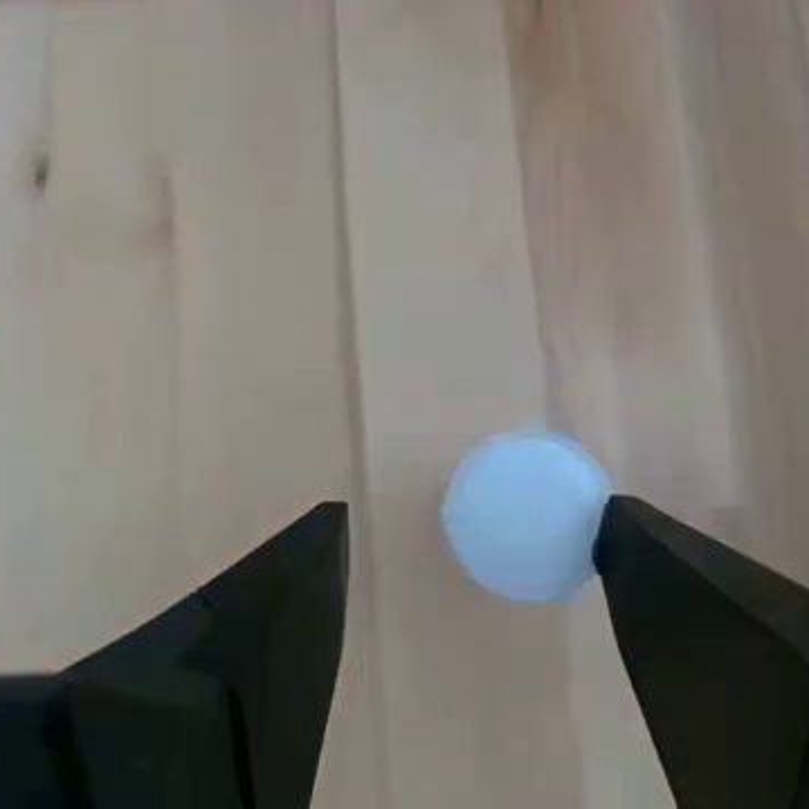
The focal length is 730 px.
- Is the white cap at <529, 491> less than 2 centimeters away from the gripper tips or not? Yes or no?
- Yes.
